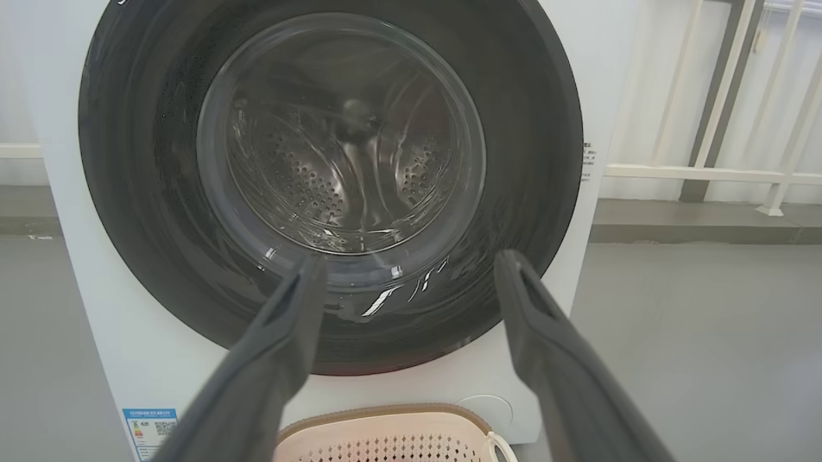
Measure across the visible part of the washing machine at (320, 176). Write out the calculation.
True span ≈ 59.6 cm
Opposite edges: (49, 176), (599, 176)
Span in the image = 599 - 49 = 550 px
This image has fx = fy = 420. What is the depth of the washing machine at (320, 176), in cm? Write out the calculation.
Depth = focal length × true span / span in the image = 420 × 59.6 / 550 = 45.5 cm
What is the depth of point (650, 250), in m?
1.425
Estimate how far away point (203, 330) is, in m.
0.467
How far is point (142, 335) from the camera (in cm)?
49.9
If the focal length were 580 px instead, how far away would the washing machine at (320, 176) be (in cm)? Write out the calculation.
Depth = focal length × true span / span in the image = 580 × 59.6 / 550 = 62.9 cm
